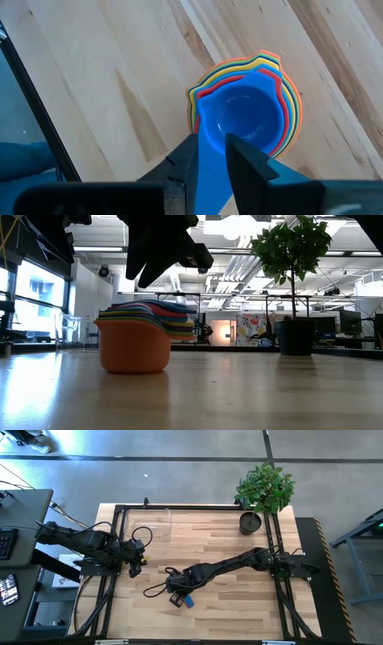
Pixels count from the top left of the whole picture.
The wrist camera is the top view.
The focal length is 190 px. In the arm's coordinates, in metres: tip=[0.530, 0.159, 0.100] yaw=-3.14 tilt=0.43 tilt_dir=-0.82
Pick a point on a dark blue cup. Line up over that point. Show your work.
Dark blue cup: pixel (242, 119)
Where the gripper would land: (222, 132)
Offset right in the picture ≈ 0.013 m
Offset up in the picture ≈ 0.009 m
Picture right, in the arm's axes = (cos(yaw), sin(yaw)) = (cos(-3.14), sin(-3.14)) = (-1.000, -0.002)
Picture up, in the arm's axes = (-sin(yaw), cos(yaw)) = (0.002, -1.000)
Move = offset right × picture right + offset up × picture up = 0.013 × (-1.000, -0.002) + 0.009 × (0.002, -1.000) = (-0.013, -0.009) m
Target = tip + move = (0.530, 0.159) + (-0.013, -0.009) = (0.517, 0.150) m
Distance to move = √((-0.013)² + (-0.009)²) = 0.016 m
Already lined up (within 0.02 m)? 0.016 < 0.02, so yes
